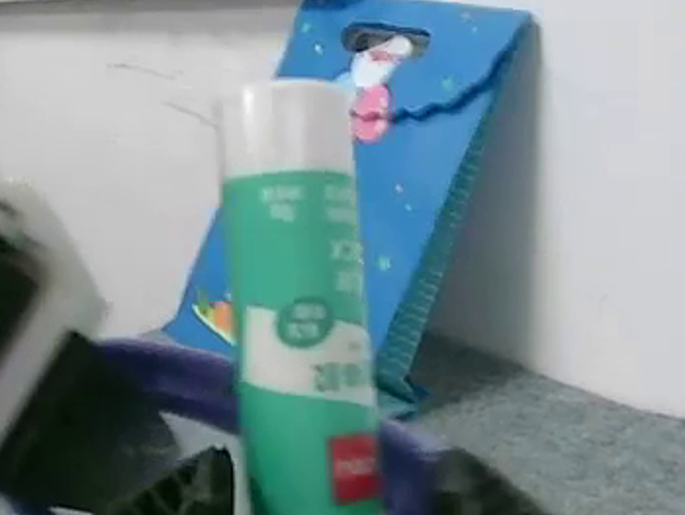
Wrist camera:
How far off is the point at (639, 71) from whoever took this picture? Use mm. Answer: 459
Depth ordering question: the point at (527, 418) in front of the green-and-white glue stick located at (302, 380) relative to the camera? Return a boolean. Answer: false
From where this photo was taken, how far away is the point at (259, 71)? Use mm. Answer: 692
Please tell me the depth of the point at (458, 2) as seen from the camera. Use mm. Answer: 536
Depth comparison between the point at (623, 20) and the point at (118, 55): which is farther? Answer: point at (118, 55)
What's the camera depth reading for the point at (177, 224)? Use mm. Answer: 848
